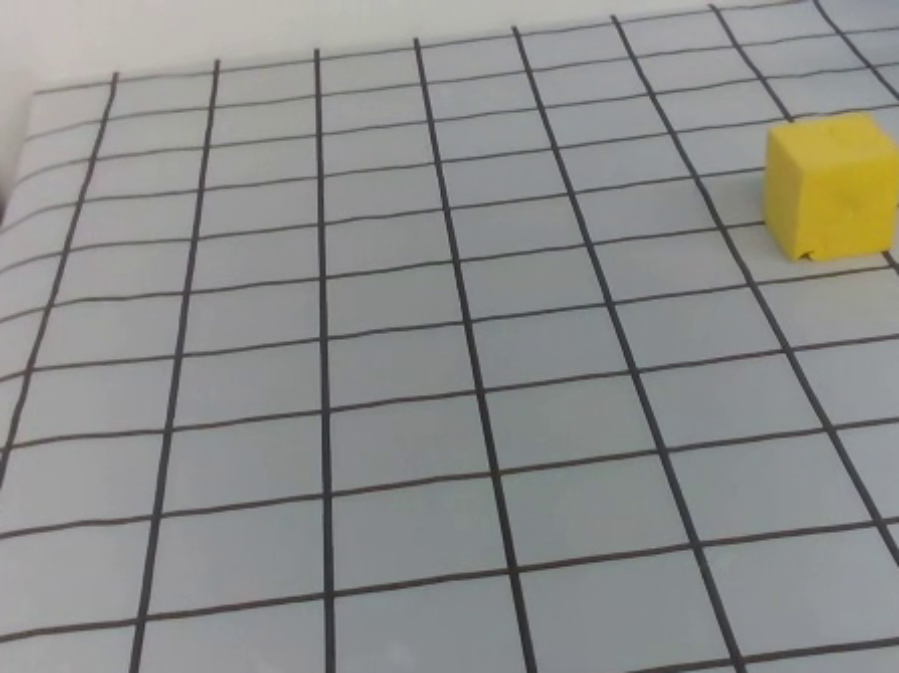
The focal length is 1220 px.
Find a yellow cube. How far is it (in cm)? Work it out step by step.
Pixel: (833, 185)
Opposite edges: (833, 115), (833, 260)
Apparent size = 260 - 115 = 145 px
Real size ≈ 5.2 cm
Distance = focal length × real size / apparent size = 1220 × 5.2 / 145 = 43.8 cm
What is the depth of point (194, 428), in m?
0.395
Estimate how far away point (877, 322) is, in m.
0.418
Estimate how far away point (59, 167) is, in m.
0.556
